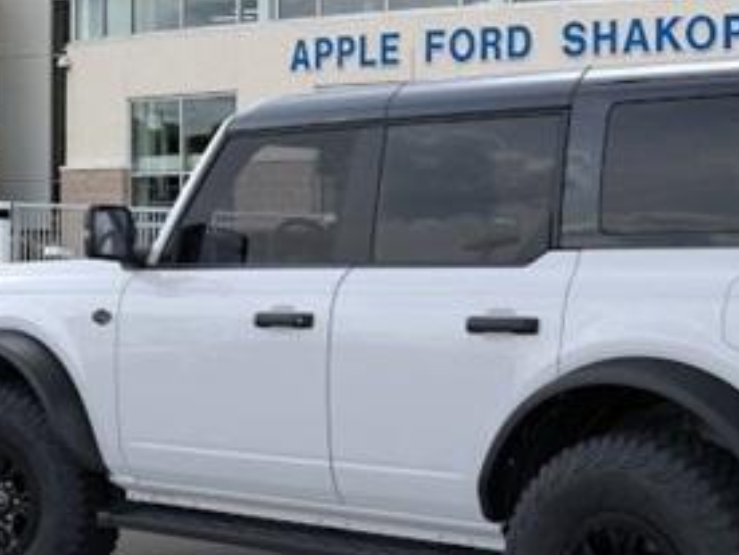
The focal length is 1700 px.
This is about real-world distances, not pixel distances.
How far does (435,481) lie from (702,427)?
893mm

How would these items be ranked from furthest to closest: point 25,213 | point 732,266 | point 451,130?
1. point 25,213
2. point 451,130
3. point 732,266

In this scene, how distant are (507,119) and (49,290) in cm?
210

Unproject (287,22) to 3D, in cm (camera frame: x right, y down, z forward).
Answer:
(-150, -471, 3173)

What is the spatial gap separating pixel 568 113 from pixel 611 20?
2332 cm

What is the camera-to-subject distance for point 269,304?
5.72 meters

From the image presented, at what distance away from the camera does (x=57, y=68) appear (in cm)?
3888

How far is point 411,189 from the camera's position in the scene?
551cm

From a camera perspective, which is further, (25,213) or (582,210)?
(25,213)

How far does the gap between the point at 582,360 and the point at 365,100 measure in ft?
4.60

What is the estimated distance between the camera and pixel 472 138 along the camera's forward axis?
5414mm

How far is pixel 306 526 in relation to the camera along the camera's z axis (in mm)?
5748

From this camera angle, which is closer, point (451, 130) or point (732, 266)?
point (732, 266)

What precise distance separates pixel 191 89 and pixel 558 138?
2855 cm

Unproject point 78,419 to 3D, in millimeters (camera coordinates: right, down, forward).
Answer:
(-1052, 516, 6346)

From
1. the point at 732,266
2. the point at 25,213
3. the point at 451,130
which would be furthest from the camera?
the point at 25,213

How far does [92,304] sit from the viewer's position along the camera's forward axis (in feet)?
20.8

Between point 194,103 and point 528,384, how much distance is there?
2896 centimetres

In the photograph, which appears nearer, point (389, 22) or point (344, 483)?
point (344, 483)

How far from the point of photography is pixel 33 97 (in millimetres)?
38782

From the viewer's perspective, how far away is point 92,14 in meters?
35.7

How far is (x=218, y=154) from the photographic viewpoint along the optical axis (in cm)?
613

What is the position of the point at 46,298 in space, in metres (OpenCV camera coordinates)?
(-1.20, 0.08, 6.54)
